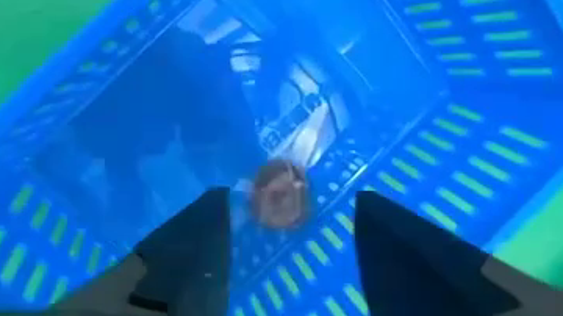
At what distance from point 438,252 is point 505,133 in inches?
3.44

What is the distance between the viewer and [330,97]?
165 mm

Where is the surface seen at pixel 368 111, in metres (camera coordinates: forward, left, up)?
(0.169, -0.028, 0.015)

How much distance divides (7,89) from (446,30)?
0.423 feet

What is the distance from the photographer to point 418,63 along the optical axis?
0.17 metres

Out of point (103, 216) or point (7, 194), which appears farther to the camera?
point (103, 216)

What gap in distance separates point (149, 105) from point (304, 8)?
0.184 ft

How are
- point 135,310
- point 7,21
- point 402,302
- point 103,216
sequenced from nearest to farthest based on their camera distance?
point 135,310 < point 402,302 < point 7,21 < point 103,216

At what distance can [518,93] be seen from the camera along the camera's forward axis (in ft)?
0.50

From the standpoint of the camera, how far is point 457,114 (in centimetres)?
16.8

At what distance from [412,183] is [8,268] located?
117 millimetres

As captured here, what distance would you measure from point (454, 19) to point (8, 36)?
12.6 cm

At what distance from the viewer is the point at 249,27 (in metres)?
0.15

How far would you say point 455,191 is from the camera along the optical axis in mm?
152

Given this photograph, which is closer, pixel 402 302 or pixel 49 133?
pixel 402 302

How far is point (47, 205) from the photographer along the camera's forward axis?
0.471 feet

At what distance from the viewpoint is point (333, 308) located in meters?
0.15

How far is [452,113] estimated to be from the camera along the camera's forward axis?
0.17 m

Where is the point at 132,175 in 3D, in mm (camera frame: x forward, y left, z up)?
(153, 46, -5)

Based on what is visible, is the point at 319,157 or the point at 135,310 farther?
the point at 319,157

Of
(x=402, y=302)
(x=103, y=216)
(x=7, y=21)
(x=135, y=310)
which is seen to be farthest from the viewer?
(x=103, y=216)

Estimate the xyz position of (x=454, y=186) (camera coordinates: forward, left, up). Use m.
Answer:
(0.153, -0.051, -0.008)

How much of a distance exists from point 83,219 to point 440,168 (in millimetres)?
111
